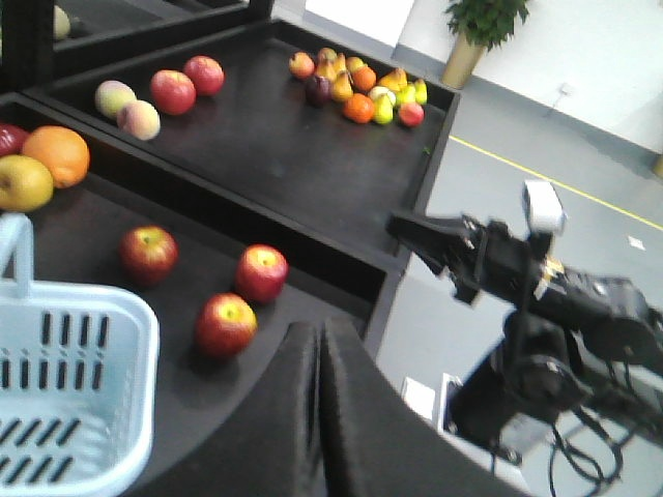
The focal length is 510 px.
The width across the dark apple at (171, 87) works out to 9.2 cm.
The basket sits 48.7 cm from the camera.
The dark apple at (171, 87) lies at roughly 110.2 cm from the camera.
